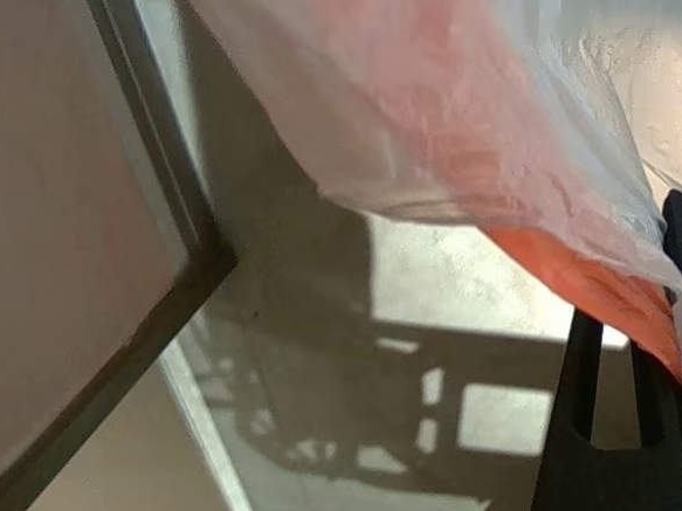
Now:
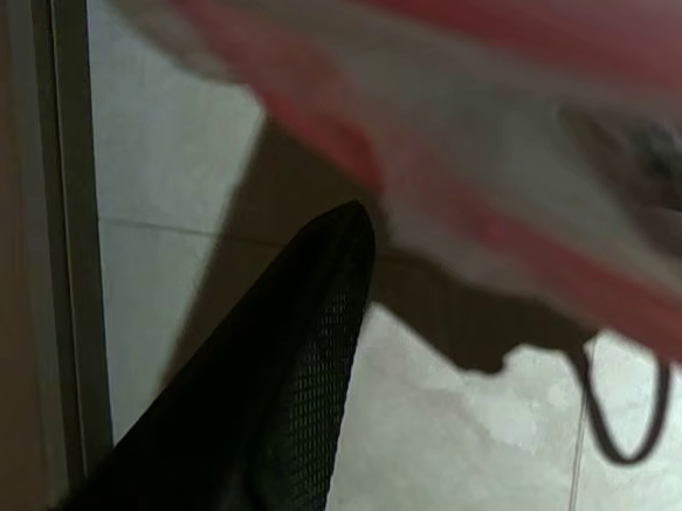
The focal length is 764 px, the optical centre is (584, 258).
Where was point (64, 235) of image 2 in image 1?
[108, 21]
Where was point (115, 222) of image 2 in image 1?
[152, 0]
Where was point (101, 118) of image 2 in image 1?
out of view
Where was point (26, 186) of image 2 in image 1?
out of view
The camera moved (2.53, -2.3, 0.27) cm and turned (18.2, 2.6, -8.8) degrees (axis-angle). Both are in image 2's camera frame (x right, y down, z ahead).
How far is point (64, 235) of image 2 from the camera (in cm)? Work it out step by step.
In image 1: (108, 21)
Lens distortion: small
Without the rotation = (108, 21) rotated by (-18.2, -2.6, 8.8) degrees = (112, 198)
Disparity in x = 112 - 64 = 48 px
Pixels from centre = 112 - 584 = -472 px
Depth = (focal length * move right - pixels from centre * move ahead) / disparity = (764 * 2.53 - (-472) * 0.27) / 48 = (1932.92 - (-127.44)) / 48 = 2060.36 / 48 = 42.9 cm
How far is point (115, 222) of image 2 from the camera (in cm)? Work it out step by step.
In image 1: (152, 0)
Lens distortion: small
Without the rotation = (152, 0) rotated by (-18.2, -2.6, 8.8) degrees = (161, 186)
Disparity in x = 161 - 115 = 46 px
Pixels from centre = 161 - 584 = -423 px
Depth = (focal length * move right - pixels from centre * move ahead) / disparity = (764 * 2.53 - (-423) * 0.27) / 46 = (1932.92 - (-114.21)) / 46 = 2047.13 / 46 = 44.5 cm
